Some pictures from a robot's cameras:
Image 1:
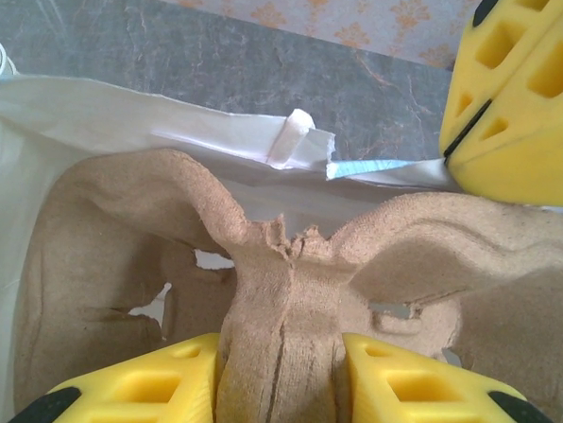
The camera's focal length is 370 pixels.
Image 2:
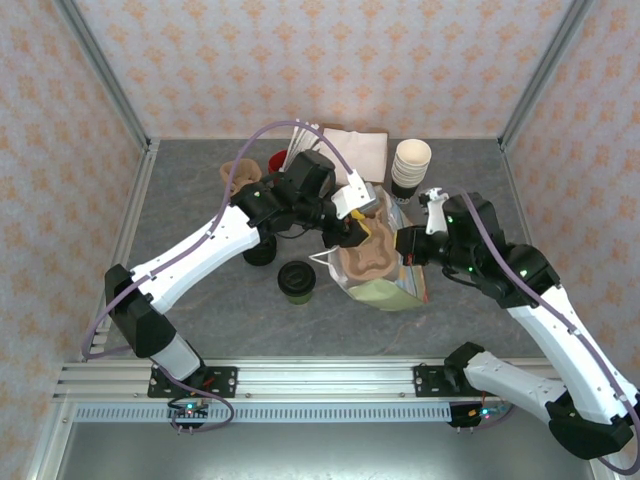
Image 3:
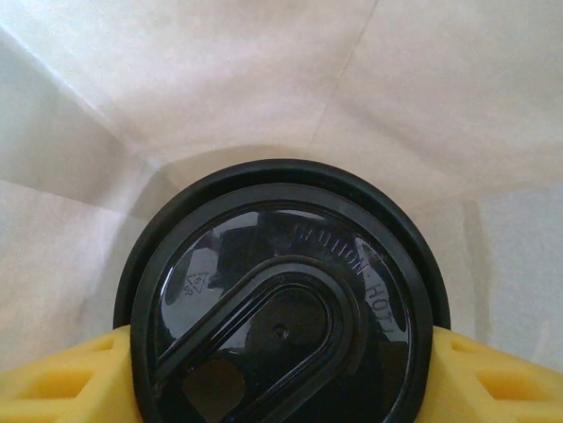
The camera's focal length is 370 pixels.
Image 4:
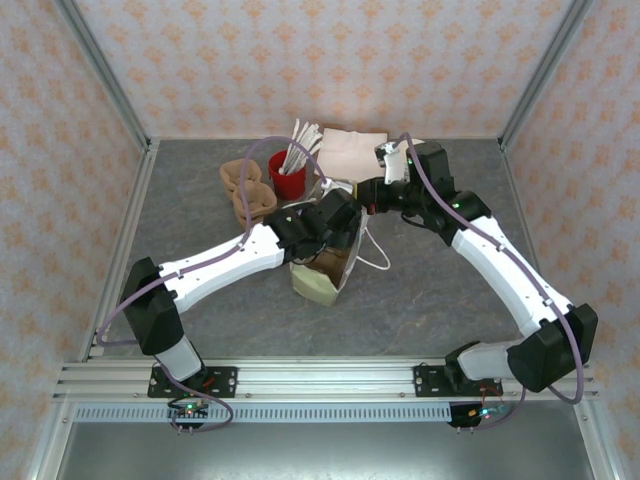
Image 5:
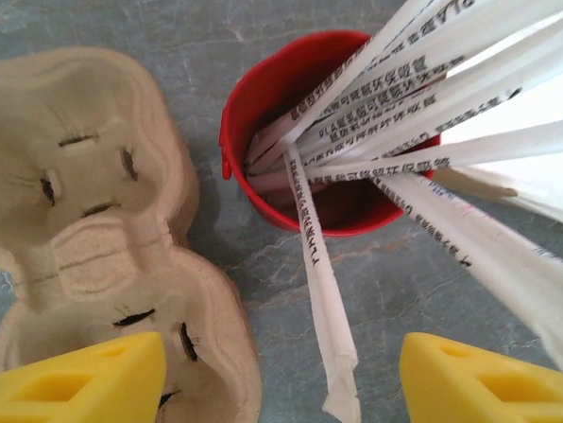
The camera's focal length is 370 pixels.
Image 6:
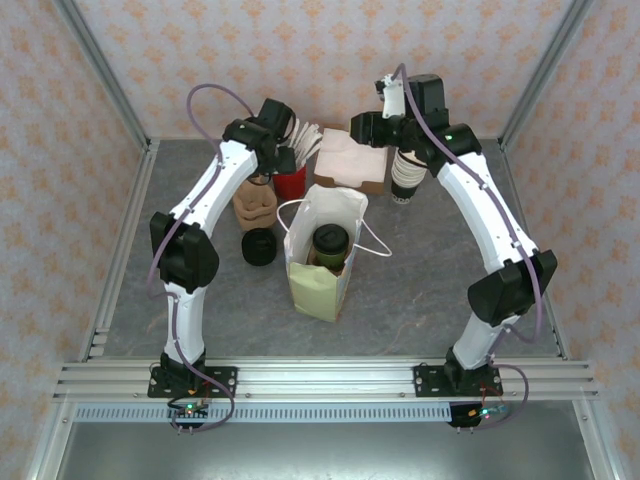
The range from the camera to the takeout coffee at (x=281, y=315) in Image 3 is 0.086 meters.
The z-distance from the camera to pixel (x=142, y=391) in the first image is 0.071 meters.
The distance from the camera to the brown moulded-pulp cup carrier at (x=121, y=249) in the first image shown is 0.122 meters.
